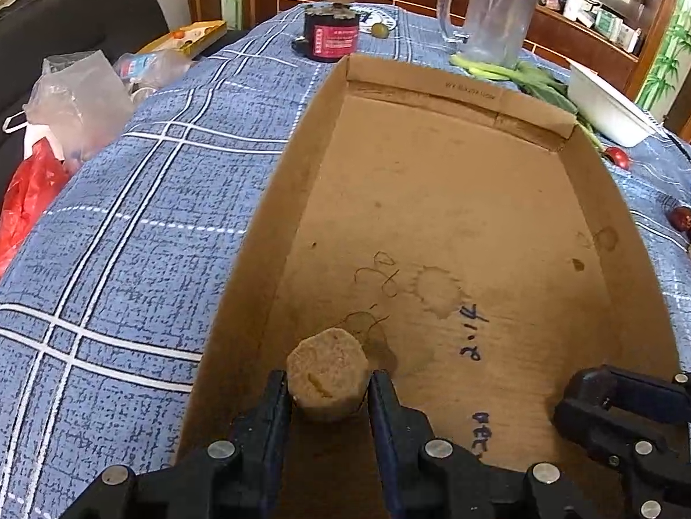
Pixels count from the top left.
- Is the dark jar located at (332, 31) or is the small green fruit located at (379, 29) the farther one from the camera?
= small green fruit
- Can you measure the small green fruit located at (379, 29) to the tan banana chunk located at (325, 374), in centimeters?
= 45.0
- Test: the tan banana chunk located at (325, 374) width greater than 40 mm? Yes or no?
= no
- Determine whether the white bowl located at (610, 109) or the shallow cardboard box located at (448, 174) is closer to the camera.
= shallow cardboard box
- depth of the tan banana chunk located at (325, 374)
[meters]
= 0.105
